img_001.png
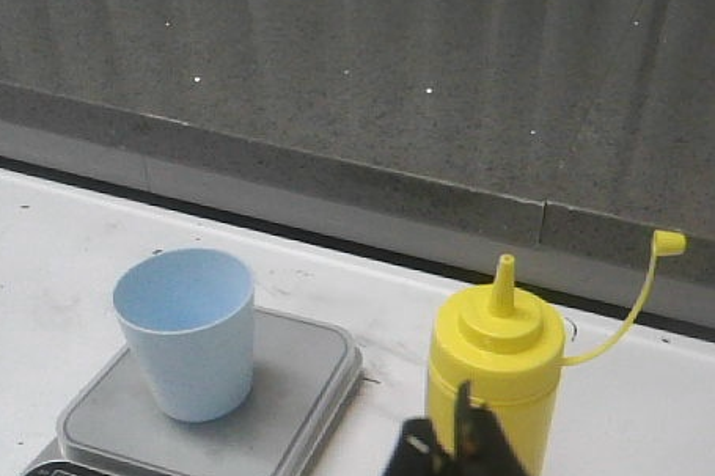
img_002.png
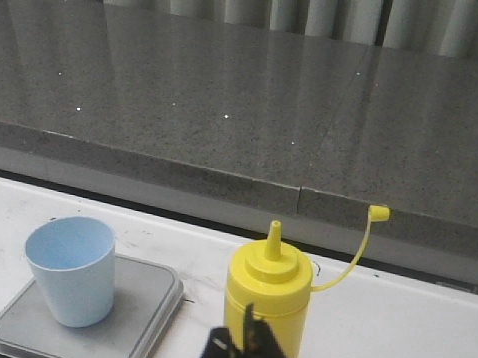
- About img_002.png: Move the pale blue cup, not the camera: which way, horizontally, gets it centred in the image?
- Right.
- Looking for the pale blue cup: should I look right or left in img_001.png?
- Left.
